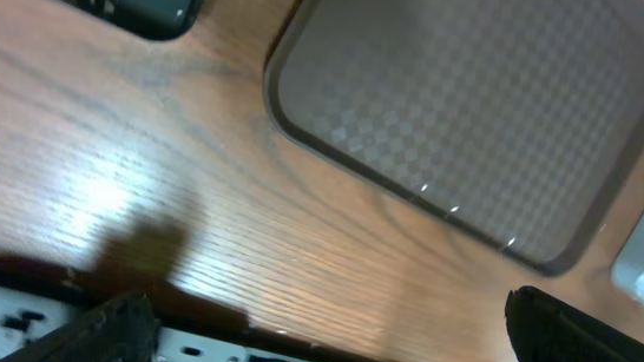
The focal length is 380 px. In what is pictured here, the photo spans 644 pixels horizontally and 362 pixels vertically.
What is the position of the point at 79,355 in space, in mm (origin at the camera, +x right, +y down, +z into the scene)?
(-46, 33, 73)

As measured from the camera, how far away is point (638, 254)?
1.496 feet

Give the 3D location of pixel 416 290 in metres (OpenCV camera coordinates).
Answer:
(0.096, 0.111, 0.388)

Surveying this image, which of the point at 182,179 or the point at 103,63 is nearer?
the point at 103,63

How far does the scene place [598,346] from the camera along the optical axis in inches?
2.56

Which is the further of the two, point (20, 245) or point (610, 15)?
point (610, 15)

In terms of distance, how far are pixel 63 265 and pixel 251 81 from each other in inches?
7.74

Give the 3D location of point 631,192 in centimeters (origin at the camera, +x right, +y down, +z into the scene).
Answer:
(37.8, 1.4, 45.8)

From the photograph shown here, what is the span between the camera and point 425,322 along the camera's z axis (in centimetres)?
40.1

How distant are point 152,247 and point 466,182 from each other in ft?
0.948

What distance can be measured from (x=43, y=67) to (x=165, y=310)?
7.90 inches

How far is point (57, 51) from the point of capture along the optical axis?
25.4 cm

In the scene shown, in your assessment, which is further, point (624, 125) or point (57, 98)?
point (624, 125)

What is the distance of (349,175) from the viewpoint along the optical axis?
1.105 ft

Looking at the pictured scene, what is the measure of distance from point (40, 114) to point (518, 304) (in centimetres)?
30.2

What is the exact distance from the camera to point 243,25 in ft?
0.935

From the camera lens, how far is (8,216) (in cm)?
26.8

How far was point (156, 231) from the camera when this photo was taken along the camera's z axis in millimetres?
300

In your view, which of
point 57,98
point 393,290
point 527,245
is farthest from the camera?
point 527,245

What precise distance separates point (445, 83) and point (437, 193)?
104 millimetres

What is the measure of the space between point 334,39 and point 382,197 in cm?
14.5

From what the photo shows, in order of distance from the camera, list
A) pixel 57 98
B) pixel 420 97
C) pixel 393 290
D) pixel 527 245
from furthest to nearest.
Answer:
pixel 527 245
pixel 393 290
pixel 420 97
pixel 57 98

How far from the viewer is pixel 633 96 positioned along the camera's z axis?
16.45 inches
